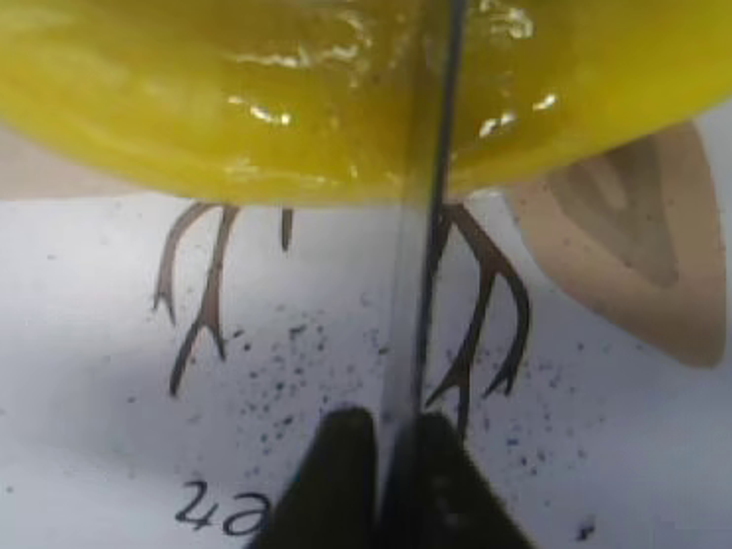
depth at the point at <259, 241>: 17.6 centimeters
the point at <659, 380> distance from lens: 18.4 centimeters
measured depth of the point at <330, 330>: 17.9 centimeters
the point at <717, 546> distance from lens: 18.9 centimeters
